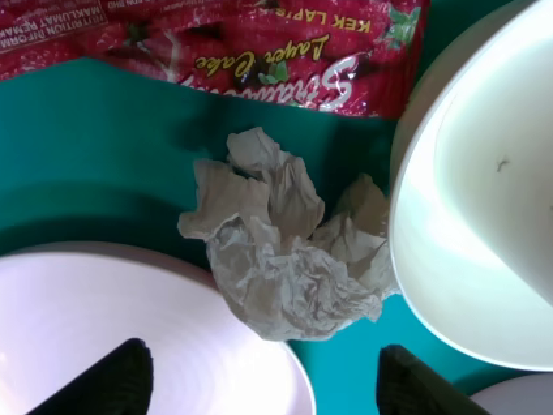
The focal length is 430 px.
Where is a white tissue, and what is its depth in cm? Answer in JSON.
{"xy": [304, 274], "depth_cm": 12.7}
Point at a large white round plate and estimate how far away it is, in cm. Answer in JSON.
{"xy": [17, 322], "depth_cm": 19.2}
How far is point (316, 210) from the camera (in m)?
0.130
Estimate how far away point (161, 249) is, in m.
0.175
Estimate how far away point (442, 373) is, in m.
0.206
